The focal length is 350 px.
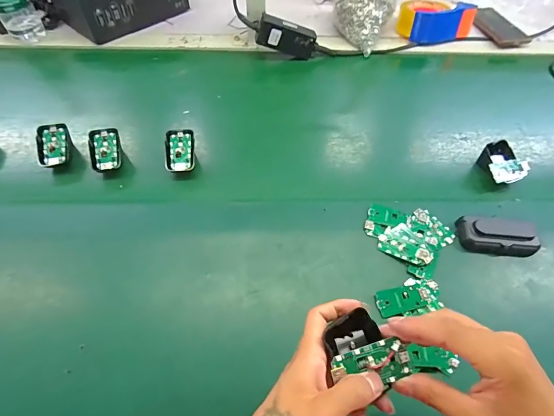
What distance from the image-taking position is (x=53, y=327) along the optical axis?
0.416 m

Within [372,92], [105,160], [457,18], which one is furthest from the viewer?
[372,92]

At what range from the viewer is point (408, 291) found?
440mm

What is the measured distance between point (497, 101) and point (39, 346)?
985 millimetres

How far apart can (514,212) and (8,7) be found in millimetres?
972

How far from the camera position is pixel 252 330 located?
1.371ft

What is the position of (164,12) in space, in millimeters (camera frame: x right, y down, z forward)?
(-253, -439, 818)

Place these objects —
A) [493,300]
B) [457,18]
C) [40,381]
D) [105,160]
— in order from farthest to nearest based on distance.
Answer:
[457,18] → [105,160] → [493,300] → [40,381]

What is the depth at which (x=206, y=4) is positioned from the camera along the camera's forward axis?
2.838ft

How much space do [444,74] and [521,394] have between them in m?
0.804

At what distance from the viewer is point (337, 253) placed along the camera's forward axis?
1.594 feet

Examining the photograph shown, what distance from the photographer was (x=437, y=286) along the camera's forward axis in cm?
44.9

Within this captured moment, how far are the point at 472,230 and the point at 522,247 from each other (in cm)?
7.1

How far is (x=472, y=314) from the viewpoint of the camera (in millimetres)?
451

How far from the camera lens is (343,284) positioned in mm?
448

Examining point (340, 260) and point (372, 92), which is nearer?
point (340, 260)

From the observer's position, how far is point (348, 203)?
1.690 ft

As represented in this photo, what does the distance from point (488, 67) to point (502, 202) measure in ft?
1.423

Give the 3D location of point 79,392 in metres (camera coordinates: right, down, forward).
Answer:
(-0.214, 0.201, 0.381)

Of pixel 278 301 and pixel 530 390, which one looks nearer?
pixel 530 390

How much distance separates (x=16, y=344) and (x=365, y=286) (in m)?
0.416

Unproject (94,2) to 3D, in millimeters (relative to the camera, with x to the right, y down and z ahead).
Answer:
(-351, -396, 706)

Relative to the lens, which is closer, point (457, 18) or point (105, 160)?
point (105, 160)
